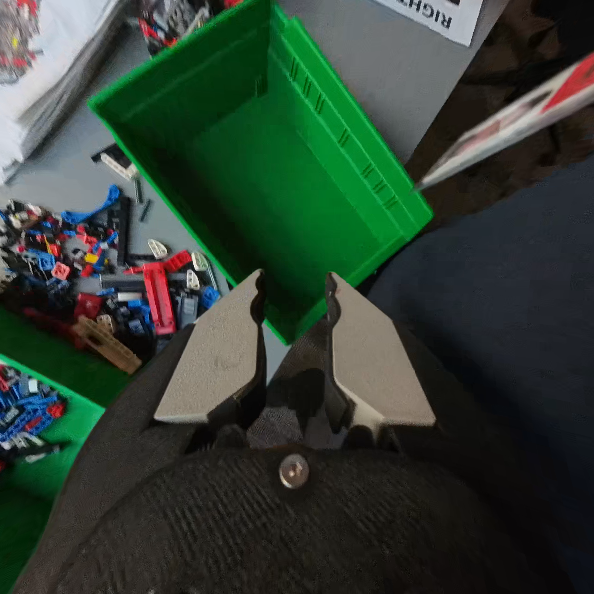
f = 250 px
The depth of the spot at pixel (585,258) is 11.2 cm.
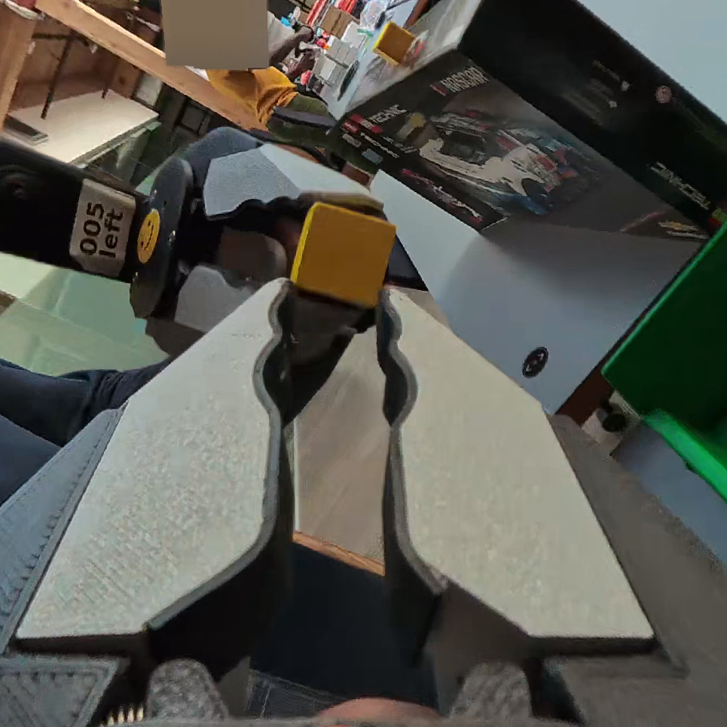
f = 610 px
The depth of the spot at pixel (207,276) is 23.3 cm.
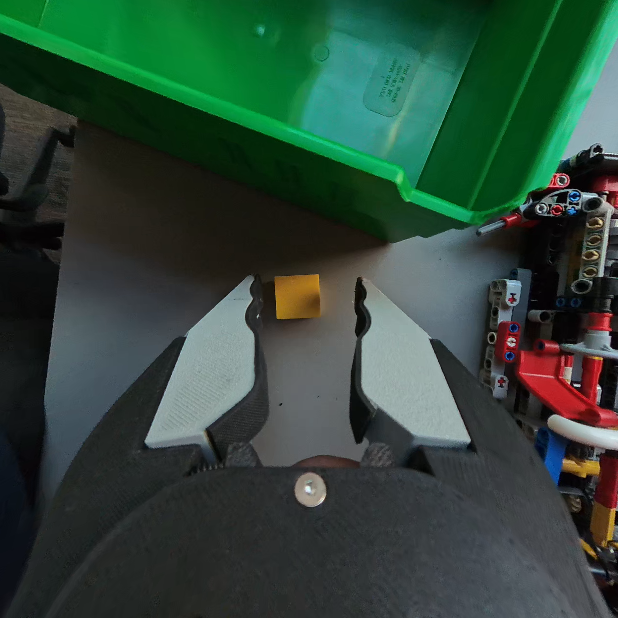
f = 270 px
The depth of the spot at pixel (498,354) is 15.6 cm.
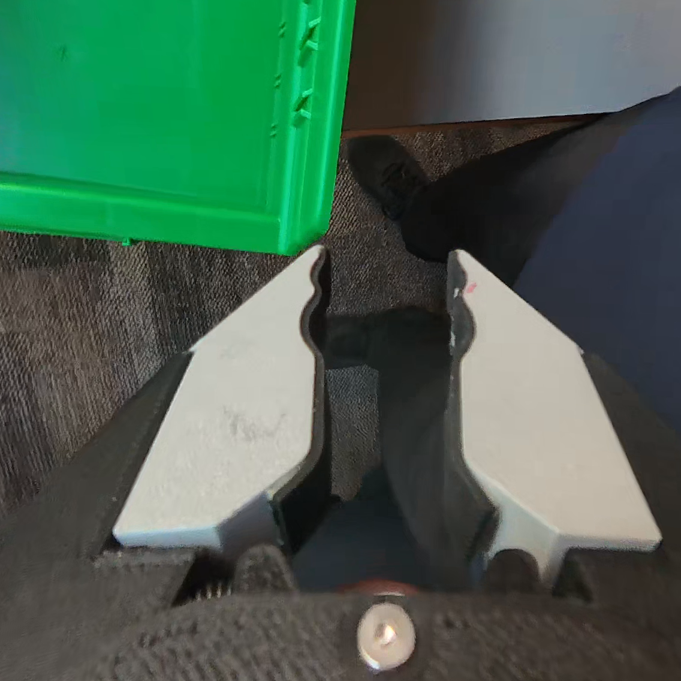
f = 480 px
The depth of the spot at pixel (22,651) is 5.9 cm.
